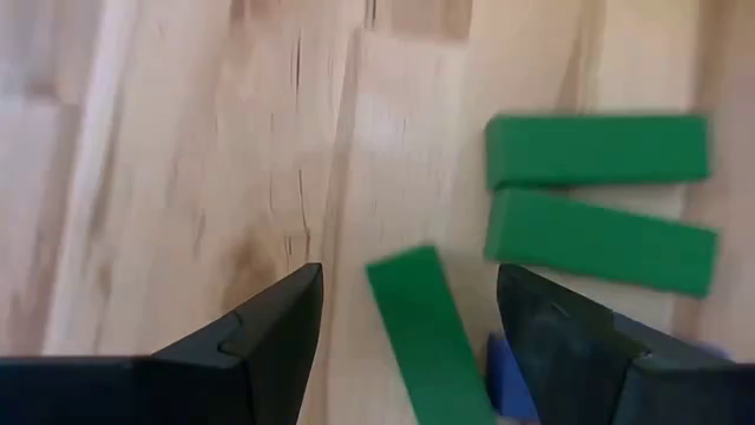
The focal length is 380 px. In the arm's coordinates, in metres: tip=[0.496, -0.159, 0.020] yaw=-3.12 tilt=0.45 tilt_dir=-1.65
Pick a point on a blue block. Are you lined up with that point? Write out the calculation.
Blue block: at (509, 378)
Going straight down, the gripper lands at: (409, 279)
Offset right in the picture ≈ 0.032 m
Offset up in the picture ≈ -0.033 m
Picture right, in the arm's axes = (cos(yaw), sin(yaw)) = (cos(-3.12), sin(-3.12)) = (-1.000, -0.022)
Picture up, in the arm's axes = (-sin(yaw), cos(yaw)) = (0.022, -1.000)
Move = offset right × picture right + offset up × picture up = 0.032 × (-1.000, -0.022) + (-0.033) × (0.022, -1.000) = (-0.033, 0.032) m
New position = tip + move = (0.496, -0.159) + (-0.033, 0.032) = (0.463, -0.127) m
Length of the move = √((-0.033)² + 0.032²) = 0.046 m
Lined up (within 0.02 m)? 0.046 ≥ 0.02, so no
